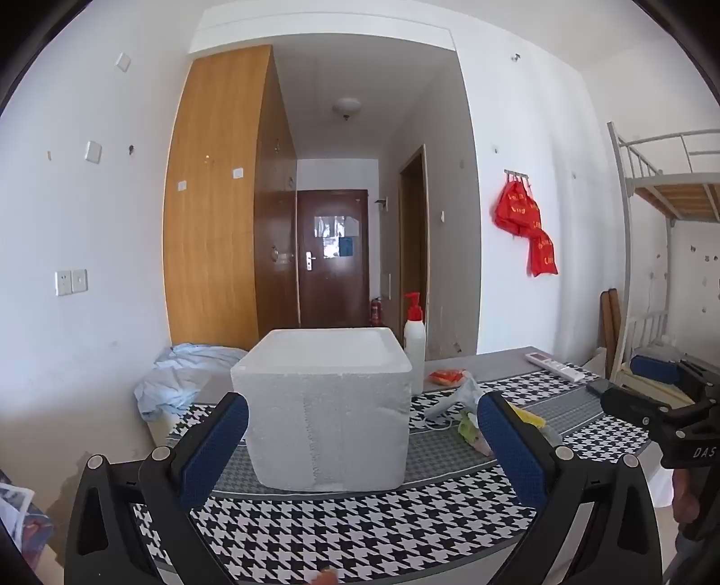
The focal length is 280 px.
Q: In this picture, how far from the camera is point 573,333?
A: 1.7 metres
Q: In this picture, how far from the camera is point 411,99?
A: 2.0 metres
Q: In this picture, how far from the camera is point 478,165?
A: 1.4 metres
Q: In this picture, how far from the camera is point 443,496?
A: 0.3 metres
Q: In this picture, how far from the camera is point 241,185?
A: 1.3 metres
